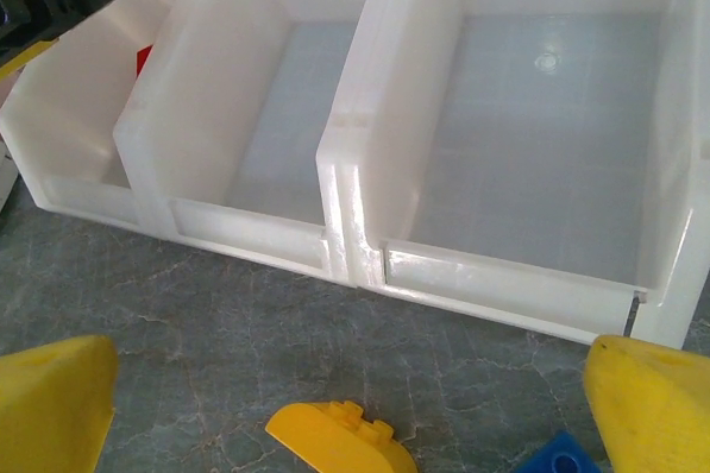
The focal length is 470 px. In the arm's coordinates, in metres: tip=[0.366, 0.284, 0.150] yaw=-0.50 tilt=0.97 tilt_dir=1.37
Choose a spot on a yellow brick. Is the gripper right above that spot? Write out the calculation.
Yellow brick: at (338, 437)
Where the gripper would land: (469, 385)
Offset right in the picture ≈ -0.048 m
Offset up in the picture ≈ -0.019 m
Picture right, in the arm's axes = (cos(yaw), sin(yaw)) = (cos(-0.50), sin(-0.50)) = (0.878, -0.479)
Picture up, in the arm's axes = (-sin(yaw), cos(yaw)) = (0.479, 0.878)
Move = offset right × picture right + offset up × picture up = -0.048 × (0.878, -0.479) + (-0.019) × (0.479, 0.878) = (-0.051, 0.006) m
Goal = tip + move = (0.366, 0.284) + (-0.051, 0.006) = (0.315, 0.290) m
Length of the move = √((-0.051)² + 0.006²) = 0.051 m
Lined up (within 0.02 m)? 0.051 ≥ 0.02, so no
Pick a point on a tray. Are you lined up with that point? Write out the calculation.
Tray: at (358, 247)
Where the gripper would land: (469, 385)
Offset right in the picture ≈ -0.031 m
Offset up in the picture ≈ 0.051 m
Picture right, in the arm's axes = (cos(yaw), sin(yaw)) = (cos(-0.50), sin(-0.50)) = (0.878, -0.479)
Picture up, in the arm's axes = (-sin(yaw), cos(yaw)) = (0.479, 0.878)
Move = offset right × picture right + offset up × picture up = -0.031 × (0.878, -0.479) + 0.051 × (0.479, 0.878) = (-0.003, 0.060) m
Goal = tip + move = (0.366, 0.284) + (-0.003, 0.060) = (0.363, 0.344) m
Length of the move = √((-0.003)² + 0.060²) = 0.060 m
Lined up (within 0.02 m)? 0.060 ≥ 0.02, so no
